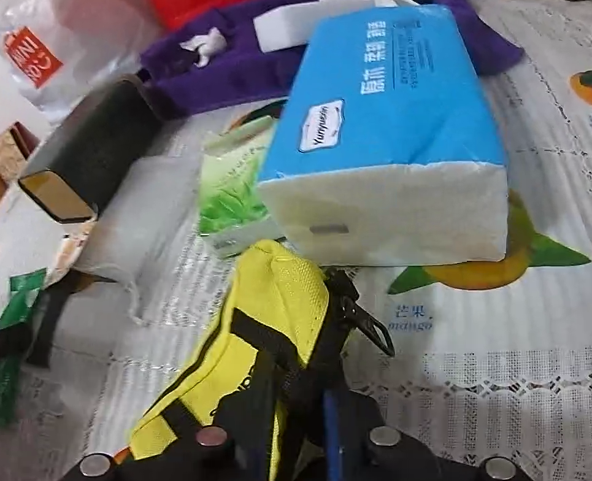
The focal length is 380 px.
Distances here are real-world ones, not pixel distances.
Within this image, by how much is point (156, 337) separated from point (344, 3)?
259 millimetres

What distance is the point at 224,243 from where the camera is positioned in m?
0.185

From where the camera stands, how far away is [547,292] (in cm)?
12.2

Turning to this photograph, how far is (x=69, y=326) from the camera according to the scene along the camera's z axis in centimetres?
20.7

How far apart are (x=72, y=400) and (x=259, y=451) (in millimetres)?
157

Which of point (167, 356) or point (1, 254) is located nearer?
point (167, 356)

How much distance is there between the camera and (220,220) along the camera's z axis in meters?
0.183

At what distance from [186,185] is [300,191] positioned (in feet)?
0.469

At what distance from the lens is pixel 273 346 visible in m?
0.124

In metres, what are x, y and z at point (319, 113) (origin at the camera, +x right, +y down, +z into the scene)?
(0.009, -0.049, 0.140)

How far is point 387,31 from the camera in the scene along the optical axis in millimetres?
169

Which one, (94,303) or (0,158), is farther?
(0,158)

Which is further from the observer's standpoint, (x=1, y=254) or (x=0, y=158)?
(x=0, y=158)

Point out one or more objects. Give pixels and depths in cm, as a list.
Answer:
- blue tissue pack (389, 126): 12.3 cm
- yellow pouch (254, 341): 13.0 cm

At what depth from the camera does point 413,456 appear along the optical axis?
0.068 m

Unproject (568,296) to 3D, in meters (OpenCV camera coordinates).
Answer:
(0.106, 0.020, 0.117)

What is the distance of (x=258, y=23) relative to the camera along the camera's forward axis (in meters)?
0.248

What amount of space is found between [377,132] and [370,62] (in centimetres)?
5.2
